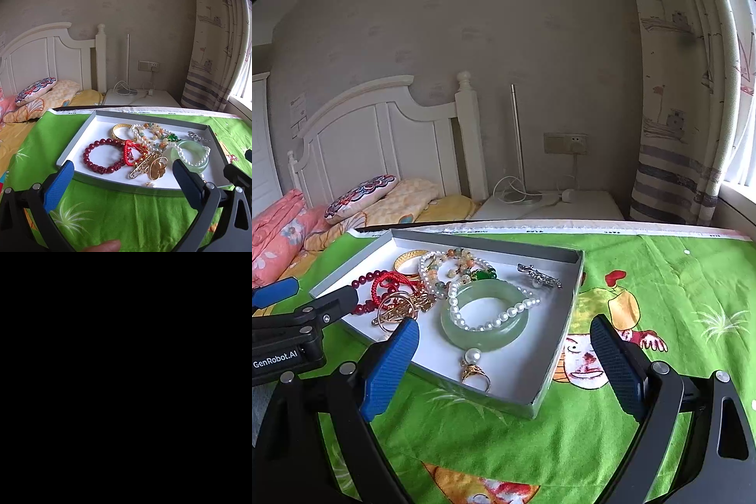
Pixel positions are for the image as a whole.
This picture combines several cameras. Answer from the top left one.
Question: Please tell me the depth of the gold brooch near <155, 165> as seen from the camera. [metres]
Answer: 0.186

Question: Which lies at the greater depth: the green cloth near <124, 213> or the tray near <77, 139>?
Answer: tray

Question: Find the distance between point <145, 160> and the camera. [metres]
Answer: 0.196

